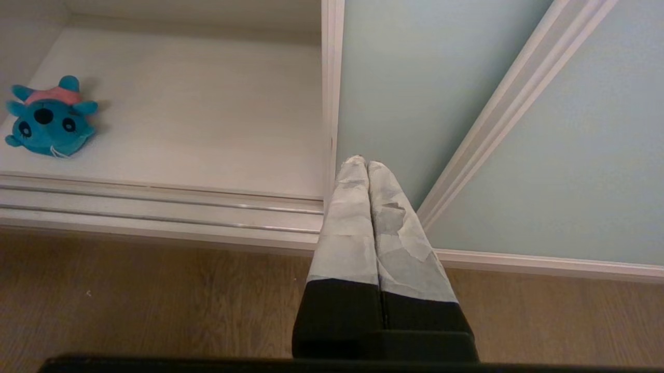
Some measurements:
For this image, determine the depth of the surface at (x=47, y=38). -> 0.829 m
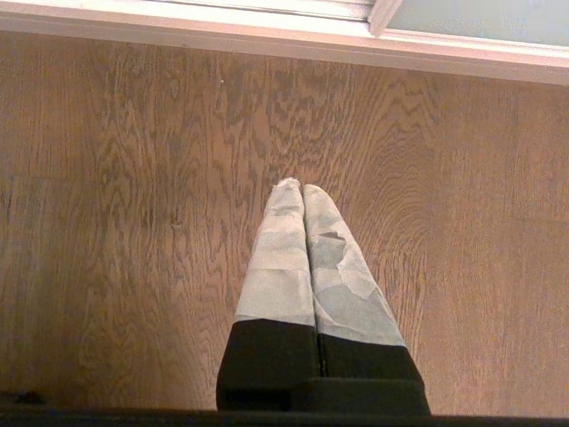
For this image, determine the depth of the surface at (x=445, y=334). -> 0.637 m
